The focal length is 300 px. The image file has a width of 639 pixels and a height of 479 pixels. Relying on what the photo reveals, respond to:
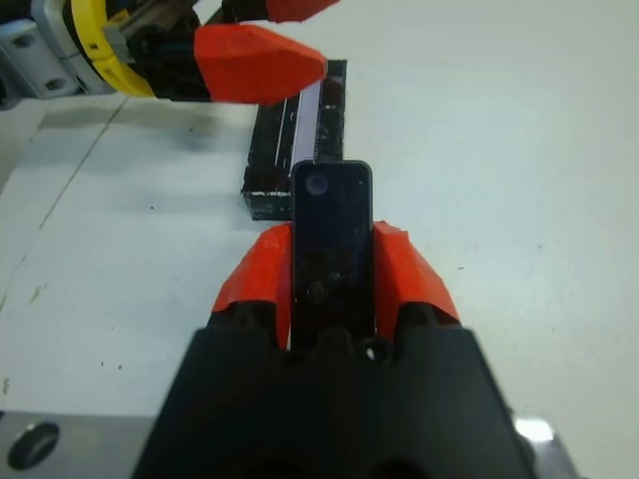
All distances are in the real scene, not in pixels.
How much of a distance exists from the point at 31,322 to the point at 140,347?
6.4 cm

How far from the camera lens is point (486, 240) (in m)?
0.165

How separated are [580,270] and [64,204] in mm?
303

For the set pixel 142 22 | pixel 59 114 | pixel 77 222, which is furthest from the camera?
pixel 59 114

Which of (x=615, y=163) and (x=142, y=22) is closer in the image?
(x=142, y=22)

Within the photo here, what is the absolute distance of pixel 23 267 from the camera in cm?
17.3

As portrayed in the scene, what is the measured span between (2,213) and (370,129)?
0.794 feet

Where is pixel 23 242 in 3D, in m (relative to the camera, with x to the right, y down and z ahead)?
(-0.175, 0.002, 0.182)

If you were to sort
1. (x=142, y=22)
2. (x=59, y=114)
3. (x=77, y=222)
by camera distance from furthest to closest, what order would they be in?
1. (x=59, y=114)
2. (x=77, y=222)
3. (x=142, y=22)

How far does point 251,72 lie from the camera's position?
13.4cm

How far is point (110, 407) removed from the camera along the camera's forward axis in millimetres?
135

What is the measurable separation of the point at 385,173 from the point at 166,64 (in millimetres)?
124

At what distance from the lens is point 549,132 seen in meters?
0.201

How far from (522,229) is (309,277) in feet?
0.431

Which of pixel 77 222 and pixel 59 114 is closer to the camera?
pixel 77 222

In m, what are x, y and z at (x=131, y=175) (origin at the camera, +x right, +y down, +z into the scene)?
(-0.121, -0.041, 0.201)

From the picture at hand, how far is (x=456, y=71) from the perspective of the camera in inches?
9.18

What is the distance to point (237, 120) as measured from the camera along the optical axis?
219mm

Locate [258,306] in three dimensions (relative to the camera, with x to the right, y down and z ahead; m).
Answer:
(-0.015, 0.017, 0.074)

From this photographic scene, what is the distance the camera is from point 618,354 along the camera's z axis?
0.435 feet

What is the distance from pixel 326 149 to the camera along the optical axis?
0.547ft

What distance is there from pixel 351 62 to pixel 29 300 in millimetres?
262

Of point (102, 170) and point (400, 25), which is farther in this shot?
point (400, 25)
